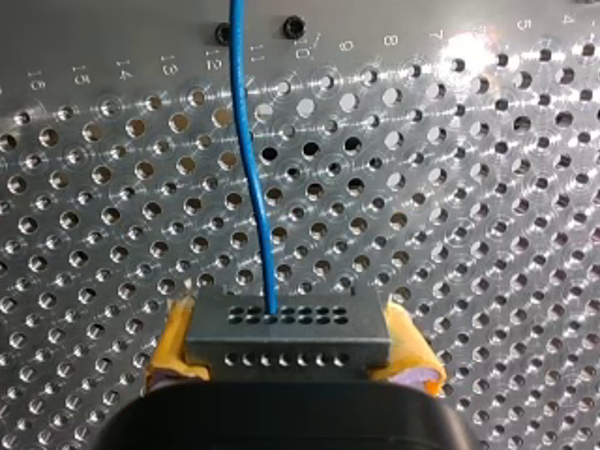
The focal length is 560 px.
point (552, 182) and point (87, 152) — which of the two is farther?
point (552, 182)

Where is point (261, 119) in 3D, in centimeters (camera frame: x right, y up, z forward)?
(-1.8, 5.0, 26.5)

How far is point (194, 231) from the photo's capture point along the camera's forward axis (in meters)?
0.277

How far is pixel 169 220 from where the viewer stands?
0.275 metres

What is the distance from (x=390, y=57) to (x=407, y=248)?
9.3cm

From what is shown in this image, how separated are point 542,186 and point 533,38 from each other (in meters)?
0.071

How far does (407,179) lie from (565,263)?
0.314 feet

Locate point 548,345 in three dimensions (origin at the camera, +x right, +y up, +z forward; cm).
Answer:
(13.4, -6.6, 31.0)

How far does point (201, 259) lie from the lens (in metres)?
0.282

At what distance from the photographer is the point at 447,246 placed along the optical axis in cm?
29.0

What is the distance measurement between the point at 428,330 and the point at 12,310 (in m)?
0.217

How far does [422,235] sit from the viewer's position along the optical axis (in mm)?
289

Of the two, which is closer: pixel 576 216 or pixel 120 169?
pixel 120 169

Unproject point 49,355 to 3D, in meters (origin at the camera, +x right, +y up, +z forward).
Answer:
(-0.132, -0.069, 0.292)

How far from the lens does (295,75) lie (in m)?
0.260

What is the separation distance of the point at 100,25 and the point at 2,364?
18.1cm

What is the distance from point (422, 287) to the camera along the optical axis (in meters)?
0.295

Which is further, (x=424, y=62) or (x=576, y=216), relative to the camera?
(x=576, y=216)

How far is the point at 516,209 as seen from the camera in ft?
0.949

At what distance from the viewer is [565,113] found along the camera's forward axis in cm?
27.5

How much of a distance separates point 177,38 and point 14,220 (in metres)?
0.118
